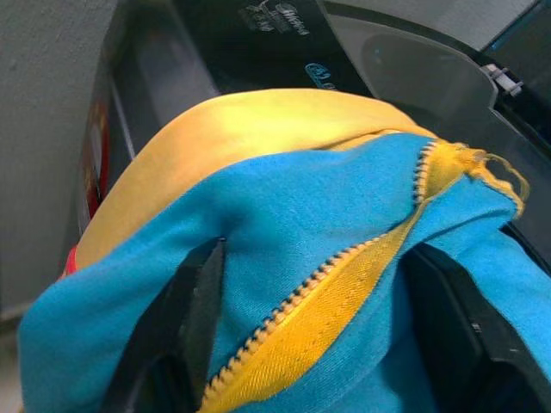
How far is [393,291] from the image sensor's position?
9.8 cm

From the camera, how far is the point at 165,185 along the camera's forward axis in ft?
0.42

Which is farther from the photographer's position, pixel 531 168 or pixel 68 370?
pixel 531 168

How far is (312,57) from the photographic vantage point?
0.19 m

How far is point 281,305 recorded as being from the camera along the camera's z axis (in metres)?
0.09

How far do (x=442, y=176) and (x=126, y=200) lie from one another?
0.12 m

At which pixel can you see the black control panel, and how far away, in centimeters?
(284, 17), 20.4 centimeters

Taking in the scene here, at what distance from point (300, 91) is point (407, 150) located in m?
0.05

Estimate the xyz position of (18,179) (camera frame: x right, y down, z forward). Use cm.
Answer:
(-32.6, -2.5, 43.6)

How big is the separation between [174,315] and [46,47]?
0.37m

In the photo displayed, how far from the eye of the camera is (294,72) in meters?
0.17

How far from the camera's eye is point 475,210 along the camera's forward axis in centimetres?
11.1

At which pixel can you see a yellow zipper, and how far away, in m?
[344, 275], 0.092 m

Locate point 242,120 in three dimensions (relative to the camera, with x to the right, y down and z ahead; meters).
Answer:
(-0.013, -0.030, 0.132)

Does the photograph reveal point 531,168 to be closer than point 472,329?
No

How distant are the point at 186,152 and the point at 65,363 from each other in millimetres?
79

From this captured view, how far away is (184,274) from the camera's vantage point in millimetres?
85

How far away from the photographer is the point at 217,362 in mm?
91
